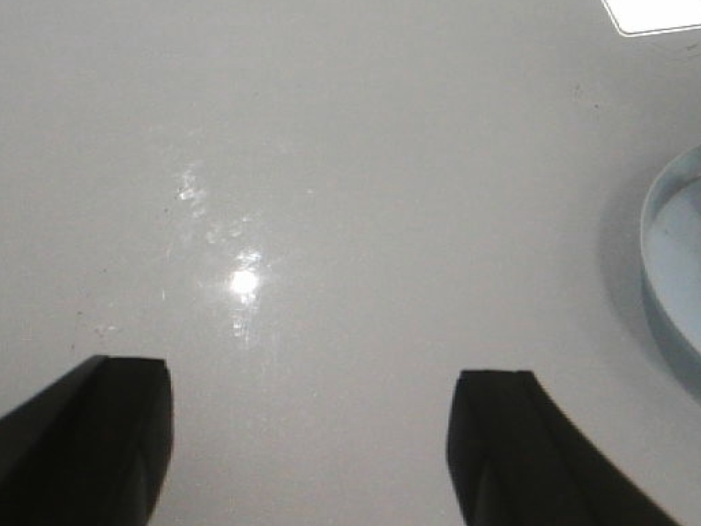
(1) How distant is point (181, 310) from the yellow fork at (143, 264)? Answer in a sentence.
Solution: The camera can't see the yellow fork from here.
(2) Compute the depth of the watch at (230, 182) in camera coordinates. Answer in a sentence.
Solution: No watch in view, so I can't say.
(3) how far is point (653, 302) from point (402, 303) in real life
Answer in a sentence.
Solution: The actual distance between point (402, 303) and point (653, 302) is close to 13.6cm.
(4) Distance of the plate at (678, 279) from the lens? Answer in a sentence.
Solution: The distance between the lens and the plate at (678, 279) is 38.4cm.
